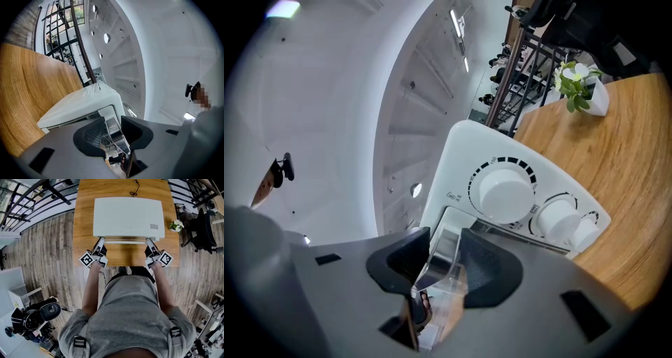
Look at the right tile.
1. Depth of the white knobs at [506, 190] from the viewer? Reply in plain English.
Depth: 5.9 cm.
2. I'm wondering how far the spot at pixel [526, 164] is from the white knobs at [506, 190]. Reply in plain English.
~2.6 cm
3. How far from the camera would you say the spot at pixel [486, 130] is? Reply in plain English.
I'd estimate 6.3 cm.
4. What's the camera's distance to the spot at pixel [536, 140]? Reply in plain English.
Roughly 39.4 cm.
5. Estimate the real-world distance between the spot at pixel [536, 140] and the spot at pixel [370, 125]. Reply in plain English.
About 162.9 cm.
